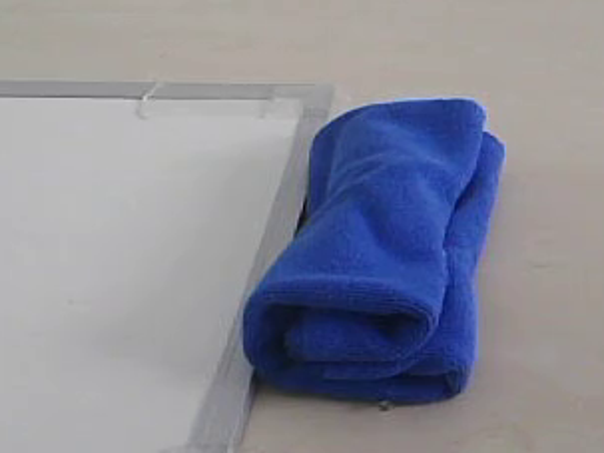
Q: Which is nearer to the camera, would you say: point 569,376 or point 124,130?
A: point 569,376
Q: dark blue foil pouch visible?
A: no
Q: Point to the cloth.
A: 383,254
